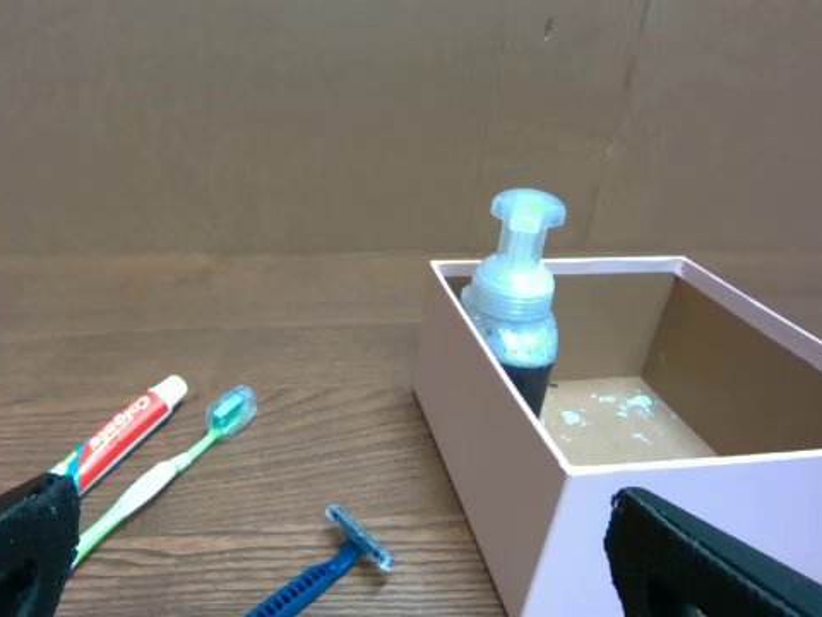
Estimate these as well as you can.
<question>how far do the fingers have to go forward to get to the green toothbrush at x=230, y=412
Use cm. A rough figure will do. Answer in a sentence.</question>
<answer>Along the tool axis, the green toothbrush at x=230, y=412 sits beyond the tool tip by 22 centimeters.</answer>
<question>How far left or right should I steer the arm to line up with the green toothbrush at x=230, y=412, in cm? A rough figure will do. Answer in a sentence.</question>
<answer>Centering the tool tip on the green toothbrush at x=230, y=412 calls for a sideways translation of 7 centimeters to the left.</answer>
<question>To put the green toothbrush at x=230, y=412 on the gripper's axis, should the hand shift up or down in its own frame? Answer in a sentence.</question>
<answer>To aim directly at the green toothbrush at x=230, y=412, the end effector must shift, in its own frame, down.</answer>
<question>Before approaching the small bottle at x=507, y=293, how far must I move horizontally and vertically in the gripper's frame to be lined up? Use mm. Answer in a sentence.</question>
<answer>To center the small bottle at x=507, y=293 on the tool axis, the gripper moves 83 millimeters to the right and 42 millimeters down.</answer>
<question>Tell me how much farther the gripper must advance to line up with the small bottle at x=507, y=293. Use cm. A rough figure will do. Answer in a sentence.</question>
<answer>Counting only the direction the gripper points, the small bottle at x=507, y=293 is ahead of the jaw tips by 18 centimeters.</answer>
